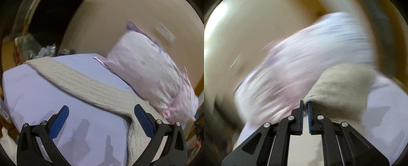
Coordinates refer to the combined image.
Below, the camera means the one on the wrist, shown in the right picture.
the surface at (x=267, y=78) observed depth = 34.7 centimeters.
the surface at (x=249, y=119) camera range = 39.9 centimeters.
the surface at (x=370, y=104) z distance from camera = 18.8 centimeters.
